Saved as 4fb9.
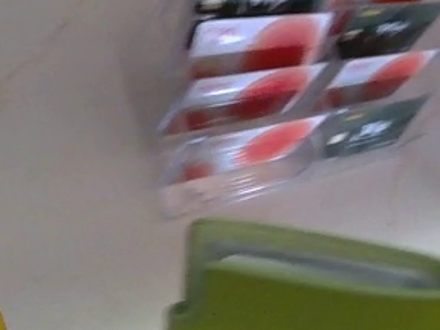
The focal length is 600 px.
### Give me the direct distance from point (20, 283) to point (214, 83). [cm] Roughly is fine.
14 cm

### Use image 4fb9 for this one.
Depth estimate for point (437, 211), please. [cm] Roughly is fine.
45 cm

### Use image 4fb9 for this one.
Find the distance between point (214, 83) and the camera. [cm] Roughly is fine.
31 cm

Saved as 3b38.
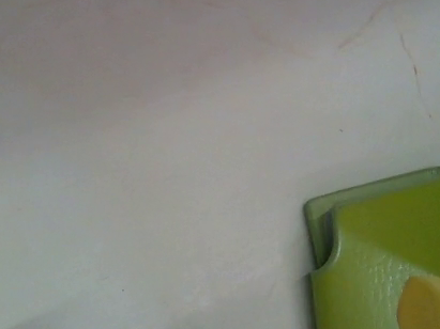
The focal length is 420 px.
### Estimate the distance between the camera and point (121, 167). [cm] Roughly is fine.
16 cm

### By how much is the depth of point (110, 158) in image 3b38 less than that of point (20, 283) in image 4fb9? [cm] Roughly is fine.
15 cm

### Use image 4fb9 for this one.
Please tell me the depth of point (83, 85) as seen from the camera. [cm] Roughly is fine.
35 cm

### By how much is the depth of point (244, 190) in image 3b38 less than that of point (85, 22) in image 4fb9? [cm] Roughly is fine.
19 cm

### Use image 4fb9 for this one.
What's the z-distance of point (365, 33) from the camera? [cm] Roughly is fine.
37 cm

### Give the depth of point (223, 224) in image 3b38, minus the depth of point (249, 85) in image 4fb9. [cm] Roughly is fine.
-15 cm

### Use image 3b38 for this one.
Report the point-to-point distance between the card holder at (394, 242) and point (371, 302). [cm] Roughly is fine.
3 cm

